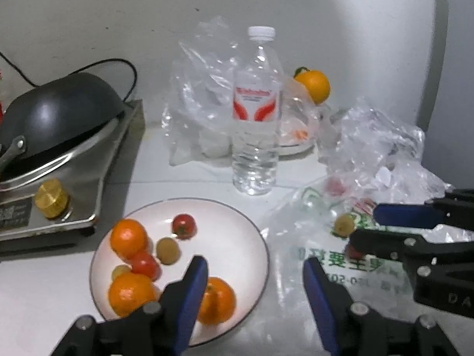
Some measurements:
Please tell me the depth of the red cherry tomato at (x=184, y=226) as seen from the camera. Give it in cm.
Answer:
25 centimetres
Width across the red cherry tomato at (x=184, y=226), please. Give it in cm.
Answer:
3 centimetres
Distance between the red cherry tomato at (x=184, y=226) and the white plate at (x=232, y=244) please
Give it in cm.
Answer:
6 centimetres
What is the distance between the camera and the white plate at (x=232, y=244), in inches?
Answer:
10 inches
